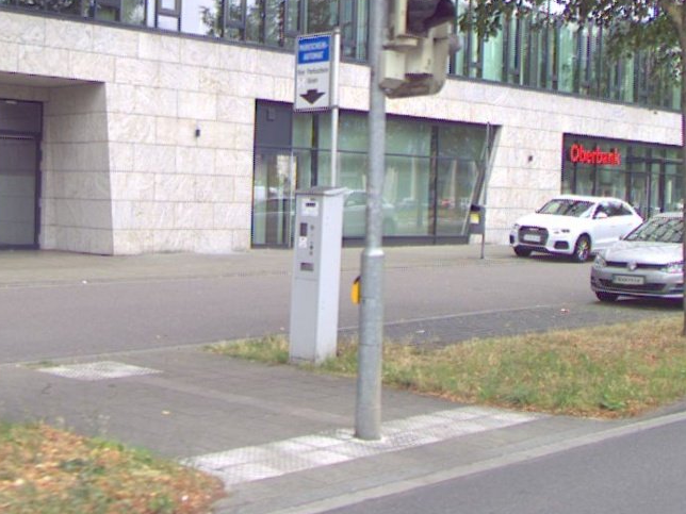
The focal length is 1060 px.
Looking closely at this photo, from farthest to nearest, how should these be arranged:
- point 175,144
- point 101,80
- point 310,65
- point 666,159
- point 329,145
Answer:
point 666,159, point 329,145, point 175,144, point 101,80, point 310,65

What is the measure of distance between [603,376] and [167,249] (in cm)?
1527

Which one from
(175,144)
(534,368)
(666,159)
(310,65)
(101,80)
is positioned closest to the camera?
(534,368)

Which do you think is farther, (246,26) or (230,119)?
(246,26)

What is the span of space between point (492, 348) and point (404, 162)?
19973mm

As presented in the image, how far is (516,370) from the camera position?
9400 millimetres

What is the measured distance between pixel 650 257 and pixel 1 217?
13.3 meters

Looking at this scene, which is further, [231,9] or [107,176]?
[231,9]

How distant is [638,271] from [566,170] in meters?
19.1

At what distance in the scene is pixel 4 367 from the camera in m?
9.26

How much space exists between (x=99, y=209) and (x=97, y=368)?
532 inches

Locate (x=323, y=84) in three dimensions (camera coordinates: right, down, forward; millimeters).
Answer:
(-218, -1672, 10670)

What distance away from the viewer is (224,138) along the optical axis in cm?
2439

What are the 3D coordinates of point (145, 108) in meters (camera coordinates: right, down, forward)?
(-4.30, -3.12, 22.50)

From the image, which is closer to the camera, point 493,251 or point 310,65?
point 310,65

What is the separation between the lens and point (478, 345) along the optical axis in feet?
35.4

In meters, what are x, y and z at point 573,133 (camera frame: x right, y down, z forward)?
(7.37, -3.94, 36.29)

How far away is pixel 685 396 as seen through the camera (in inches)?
351

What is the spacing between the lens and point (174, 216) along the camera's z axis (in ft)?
76.8

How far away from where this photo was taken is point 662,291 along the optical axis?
16.8m

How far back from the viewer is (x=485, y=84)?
32.1 m

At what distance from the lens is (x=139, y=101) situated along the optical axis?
22401 millimetres

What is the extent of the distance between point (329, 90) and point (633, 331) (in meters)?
4.32
